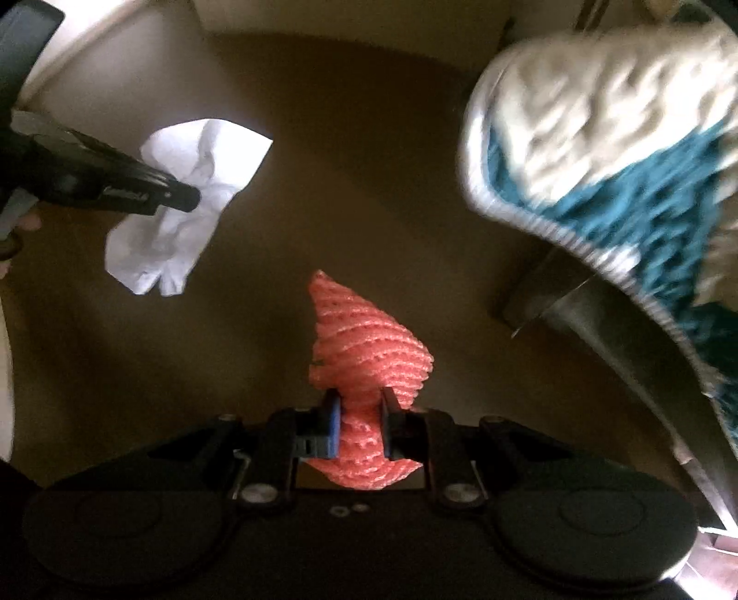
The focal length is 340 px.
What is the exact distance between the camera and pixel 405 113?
1.596ft

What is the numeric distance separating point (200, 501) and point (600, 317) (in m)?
0.371

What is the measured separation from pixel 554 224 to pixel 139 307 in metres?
0.472

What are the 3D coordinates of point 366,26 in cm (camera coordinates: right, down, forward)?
(0.1, -57.5, 51.1)

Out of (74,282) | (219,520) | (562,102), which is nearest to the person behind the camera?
(219,520)

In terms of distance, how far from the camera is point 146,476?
5.3cm

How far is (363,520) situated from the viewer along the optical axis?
0.050m

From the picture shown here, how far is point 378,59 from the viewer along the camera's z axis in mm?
545

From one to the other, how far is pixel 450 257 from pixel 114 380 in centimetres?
46.8

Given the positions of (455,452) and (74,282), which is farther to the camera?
(74,282)

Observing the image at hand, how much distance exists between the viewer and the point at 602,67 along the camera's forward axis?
0.093 meters

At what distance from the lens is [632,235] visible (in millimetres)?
153

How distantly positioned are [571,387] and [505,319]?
0.124 meters

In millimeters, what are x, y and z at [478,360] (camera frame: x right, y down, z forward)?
(126, 56, 366)

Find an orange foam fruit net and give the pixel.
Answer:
(363,351)

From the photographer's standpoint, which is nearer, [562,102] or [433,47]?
[562,102]

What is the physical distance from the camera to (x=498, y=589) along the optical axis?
0.032 metres

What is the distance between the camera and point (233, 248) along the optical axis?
0.409m
